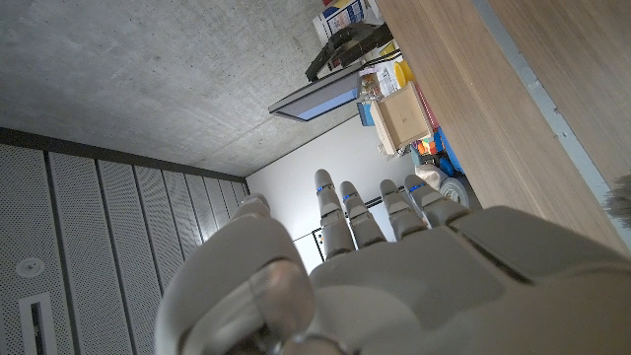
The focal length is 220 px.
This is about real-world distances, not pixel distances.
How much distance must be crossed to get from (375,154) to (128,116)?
2.005m

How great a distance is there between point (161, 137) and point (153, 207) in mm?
446

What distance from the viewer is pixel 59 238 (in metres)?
1.015

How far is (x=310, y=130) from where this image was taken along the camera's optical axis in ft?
7.428

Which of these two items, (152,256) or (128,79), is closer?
(128,79)

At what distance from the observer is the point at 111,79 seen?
991mm

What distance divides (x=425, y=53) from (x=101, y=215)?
1651 mm

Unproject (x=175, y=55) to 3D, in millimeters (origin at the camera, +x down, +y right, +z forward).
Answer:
(-561, -650, 1004)

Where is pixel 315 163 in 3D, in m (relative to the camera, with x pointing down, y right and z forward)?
(-0.263, -0.018, 2.477)

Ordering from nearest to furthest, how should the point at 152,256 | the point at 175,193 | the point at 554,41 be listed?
the point at 554,41 < the point at 152,256 < the point at 175,193

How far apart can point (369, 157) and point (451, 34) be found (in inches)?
80.70

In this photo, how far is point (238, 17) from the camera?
959 millimetres

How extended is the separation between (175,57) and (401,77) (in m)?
1.006

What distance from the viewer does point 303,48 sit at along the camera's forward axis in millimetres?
1256

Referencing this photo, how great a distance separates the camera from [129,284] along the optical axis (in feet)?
3.936

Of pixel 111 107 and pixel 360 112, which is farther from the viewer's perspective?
pixel 360 112

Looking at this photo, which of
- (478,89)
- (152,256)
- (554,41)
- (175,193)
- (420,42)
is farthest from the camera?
(175,193)

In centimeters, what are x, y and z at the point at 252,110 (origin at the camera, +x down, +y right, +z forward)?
(-52.1, -46.5, 159.6)

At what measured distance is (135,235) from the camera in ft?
4.374

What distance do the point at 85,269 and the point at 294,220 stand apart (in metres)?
1.657

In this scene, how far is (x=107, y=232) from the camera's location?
1.205 m

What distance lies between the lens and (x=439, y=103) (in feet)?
1.474

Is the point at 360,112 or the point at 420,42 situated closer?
the point at 420,42
